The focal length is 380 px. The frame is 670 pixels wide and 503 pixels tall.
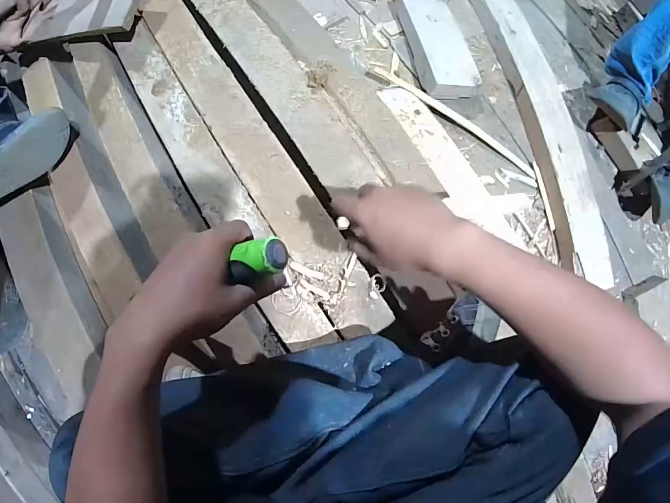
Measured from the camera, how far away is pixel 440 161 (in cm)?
64.0

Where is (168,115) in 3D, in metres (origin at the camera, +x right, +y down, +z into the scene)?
(-0.253, -0.213, 0.514)

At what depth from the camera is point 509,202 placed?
66.7 cm

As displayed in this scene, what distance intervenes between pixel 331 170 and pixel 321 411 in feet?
1.044

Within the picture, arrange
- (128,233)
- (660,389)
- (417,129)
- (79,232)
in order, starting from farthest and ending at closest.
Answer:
(417,129) > (128,233) > (79,232) > (660,389)

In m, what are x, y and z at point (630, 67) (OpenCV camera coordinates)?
(0.650, -0.439, 0.575)

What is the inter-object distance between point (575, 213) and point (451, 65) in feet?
1.200

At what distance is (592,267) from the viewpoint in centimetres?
60.8

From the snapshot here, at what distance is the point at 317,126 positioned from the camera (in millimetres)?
527

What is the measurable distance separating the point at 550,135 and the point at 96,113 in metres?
0.824

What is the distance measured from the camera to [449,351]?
437mm

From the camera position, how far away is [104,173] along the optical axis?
552 mm

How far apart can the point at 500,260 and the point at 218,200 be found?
39.2 centimetres

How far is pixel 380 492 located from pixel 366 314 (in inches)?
9.43

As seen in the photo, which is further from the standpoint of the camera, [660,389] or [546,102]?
[546,102]

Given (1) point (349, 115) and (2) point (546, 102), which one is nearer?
(1) point (349, 115)

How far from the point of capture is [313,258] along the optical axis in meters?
0.512

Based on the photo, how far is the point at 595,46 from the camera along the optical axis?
0.758m

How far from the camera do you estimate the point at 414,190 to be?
353mm

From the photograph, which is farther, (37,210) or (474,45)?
(474,45)

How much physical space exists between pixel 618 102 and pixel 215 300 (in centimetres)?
77.2

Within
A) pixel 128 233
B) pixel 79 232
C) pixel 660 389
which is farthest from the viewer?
pixel 128 233

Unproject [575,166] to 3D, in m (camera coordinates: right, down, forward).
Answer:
(0.473, -0.183, 0.630)
